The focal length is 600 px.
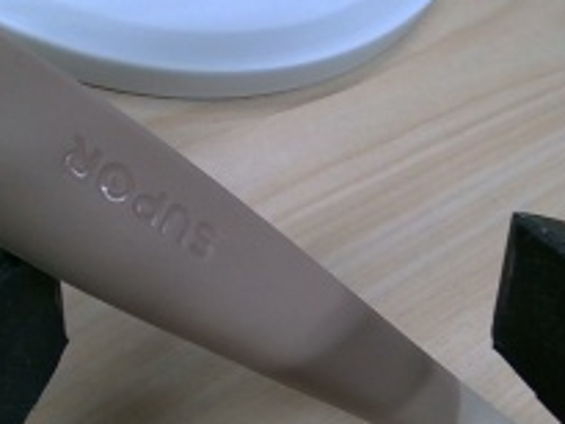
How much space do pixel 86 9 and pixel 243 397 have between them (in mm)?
99

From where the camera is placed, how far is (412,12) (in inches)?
6.94

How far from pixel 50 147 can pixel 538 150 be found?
0.161 meters

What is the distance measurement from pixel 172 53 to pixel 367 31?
56 mm

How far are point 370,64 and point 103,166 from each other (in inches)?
4.72

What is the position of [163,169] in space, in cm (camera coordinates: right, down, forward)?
(-1.5, -0.5, 7.6)

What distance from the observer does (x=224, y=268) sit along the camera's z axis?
0.283ft

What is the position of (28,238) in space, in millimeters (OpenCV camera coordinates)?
(-32, 3, 74)

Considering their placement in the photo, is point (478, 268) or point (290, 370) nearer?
point (290, 370)

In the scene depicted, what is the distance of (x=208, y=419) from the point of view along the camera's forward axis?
0.430 feet

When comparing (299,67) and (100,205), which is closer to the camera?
(100,205)

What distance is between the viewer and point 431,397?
10.4 centimetres

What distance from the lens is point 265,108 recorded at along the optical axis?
163 mm

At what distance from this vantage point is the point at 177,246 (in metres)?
0.083

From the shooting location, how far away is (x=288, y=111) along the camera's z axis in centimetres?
16.5

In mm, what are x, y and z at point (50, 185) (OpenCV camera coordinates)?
(-29, -3, 73)

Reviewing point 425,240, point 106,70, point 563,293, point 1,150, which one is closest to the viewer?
point 1,150

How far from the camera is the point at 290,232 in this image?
15.3 cm

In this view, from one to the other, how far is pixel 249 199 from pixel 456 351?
0.221 ft

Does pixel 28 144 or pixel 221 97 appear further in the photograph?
pixel 221 97

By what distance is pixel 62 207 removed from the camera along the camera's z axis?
7.5 cm

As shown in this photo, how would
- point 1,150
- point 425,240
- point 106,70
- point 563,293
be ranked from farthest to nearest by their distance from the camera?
point 425,240, point 106,70, point 563,293, point 1,150

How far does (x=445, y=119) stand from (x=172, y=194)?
0.124m
